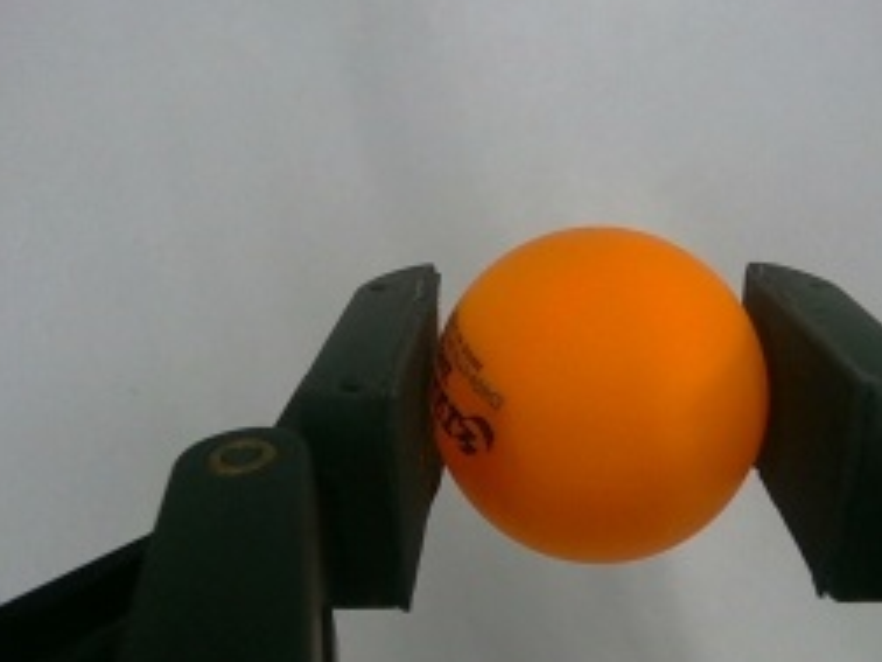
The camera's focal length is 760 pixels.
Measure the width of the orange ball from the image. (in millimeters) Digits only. 40
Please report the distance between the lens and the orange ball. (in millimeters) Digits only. 86
